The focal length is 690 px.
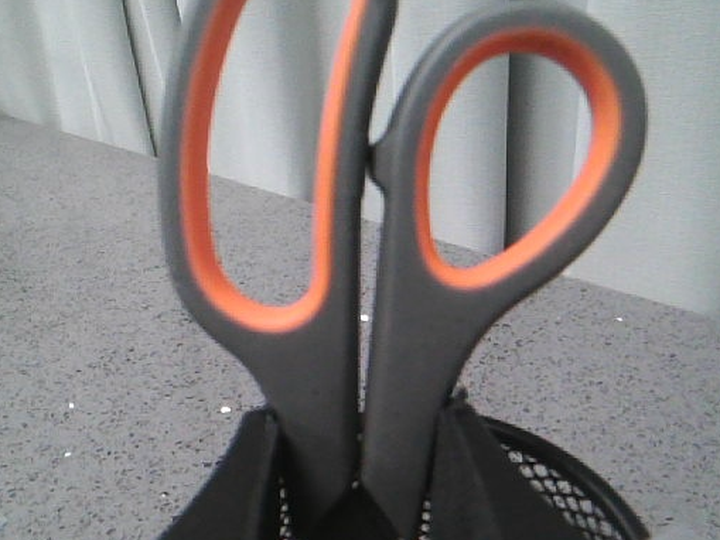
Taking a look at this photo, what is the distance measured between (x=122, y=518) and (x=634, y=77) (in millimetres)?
228

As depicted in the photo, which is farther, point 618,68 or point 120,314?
point 120,314

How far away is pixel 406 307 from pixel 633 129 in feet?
0.165

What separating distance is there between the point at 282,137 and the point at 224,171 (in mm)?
87

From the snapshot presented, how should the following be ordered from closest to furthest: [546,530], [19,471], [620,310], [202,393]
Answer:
[546,530]
[19,471]
[202,393]
[620,310]

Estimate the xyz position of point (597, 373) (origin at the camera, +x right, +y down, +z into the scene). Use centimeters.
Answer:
(11.2, 4.9, 32.7)

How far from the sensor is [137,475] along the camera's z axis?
274 millimetres

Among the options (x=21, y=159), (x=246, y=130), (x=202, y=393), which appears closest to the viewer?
(x=202, y=393)

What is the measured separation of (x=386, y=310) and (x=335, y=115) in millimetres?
35

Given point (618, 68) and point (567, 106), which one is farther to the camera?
point (567, 106)

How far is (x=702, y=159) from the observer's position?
35.4cm

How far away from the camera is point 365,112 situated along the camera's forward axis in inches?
4.59

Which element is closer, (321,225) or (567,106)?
(321,225)

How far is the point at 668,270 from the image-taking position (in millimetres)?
385

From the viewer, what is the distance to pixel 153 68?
58.0 centimetres

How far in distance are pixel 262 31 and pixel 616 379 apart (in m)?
0.336

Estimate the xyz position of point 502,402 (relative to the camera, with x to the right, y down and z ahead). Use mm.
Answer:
(64, 59, 310)

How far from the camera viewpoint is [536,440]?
0.163 meters

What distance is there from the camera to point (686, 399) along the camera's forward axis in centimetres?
31.0

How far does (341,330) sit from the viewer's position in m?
0.119

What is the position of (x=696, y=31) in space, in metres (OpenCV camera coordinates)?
(0.160, -0.113, 0.333)

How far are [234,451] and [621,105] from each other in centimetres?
8.6

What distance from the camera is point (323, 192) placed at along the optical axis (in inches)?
4.67
